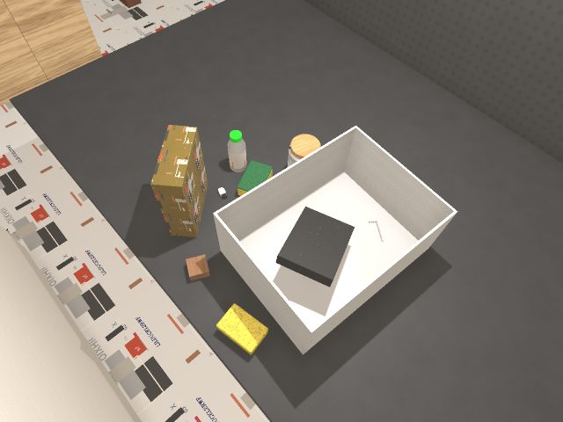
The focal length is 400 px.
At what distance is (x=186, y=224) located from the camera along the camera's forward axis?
0.901 meters

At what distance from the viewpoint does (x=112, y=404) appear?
1095mm

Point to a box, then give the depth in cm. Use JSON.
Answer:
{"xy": [316, 246], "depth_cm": 84.6}

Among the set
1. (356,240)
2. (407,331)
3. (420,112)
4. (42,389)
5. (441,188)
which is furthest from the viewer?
(420,112)

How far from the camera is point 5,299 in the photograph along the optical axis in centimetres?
89.3

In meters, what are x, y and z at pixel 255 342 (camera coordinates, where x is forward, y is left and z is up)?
(0.799, 0.052, -0.265)

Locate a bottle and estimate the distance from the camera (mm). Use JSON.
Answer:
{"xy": [237, 151], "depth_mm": 988}

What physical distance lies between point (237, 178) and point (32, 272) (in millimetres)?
865

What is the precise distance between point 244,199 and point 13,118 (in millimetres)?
1742

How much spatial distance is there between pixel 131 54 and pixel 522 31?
1138mm

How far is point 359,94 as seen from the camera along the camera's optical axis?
1.239 m

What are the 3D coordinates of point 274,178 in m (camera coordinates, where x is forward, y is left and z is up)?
(0.848, 0.014, 0.069)

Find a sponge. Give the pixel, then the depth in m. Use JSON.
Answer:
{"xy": [253, 177], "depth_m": 1.008}

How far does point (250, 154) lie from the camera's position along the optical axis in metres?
1.094

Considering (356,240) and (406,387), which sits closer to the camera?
(406,387)

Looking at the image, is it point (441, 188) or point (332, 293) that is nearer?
point (332, 293)

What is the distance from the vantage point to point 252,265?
75.4cm

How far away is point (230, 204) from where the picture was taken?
804mm

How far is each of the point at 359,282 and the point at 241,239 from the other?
0.961 feet

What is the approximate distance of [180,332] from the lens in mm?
1446
